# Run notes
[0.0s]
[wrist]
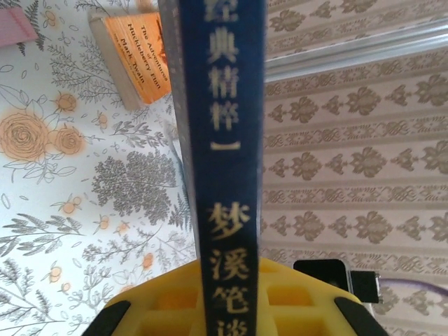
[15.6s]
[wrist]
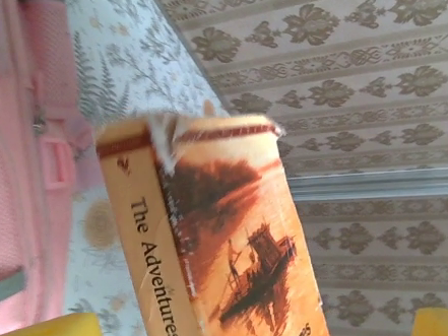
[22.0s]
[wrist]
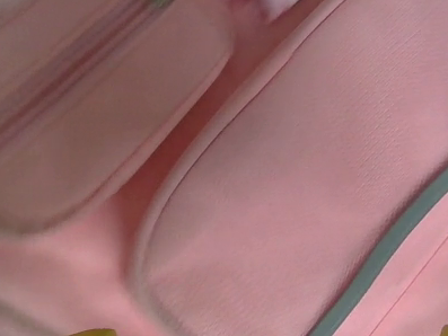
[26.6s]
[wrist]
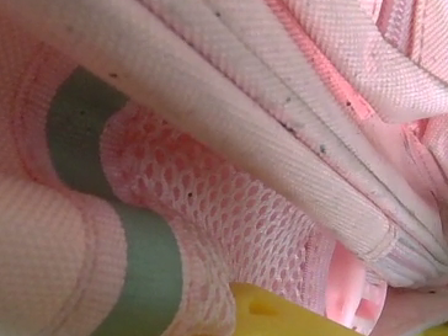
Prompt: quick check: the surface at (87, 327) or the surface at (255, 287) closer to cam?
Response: the surface at (87, 327)

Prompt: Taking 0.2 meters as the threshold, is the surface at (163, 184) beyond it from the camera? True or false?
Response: false

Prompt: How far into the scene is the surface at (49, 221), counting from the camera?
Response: 0.051 meters

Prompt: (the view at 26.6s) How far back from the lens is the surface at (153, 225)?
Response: 0.061 meters

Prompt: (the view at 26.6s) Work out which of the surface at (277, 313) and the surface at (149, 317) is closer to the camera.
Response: the surface at (149, 317)

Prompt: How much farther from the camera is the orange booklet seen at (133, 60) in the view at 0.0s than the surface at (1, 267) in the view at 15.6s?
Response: 0.140 meters

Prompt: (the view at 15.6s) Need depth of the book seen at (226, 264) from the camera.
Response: 0.132 meters

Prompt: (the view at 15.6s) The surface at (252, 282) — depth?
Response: 0.146 meters

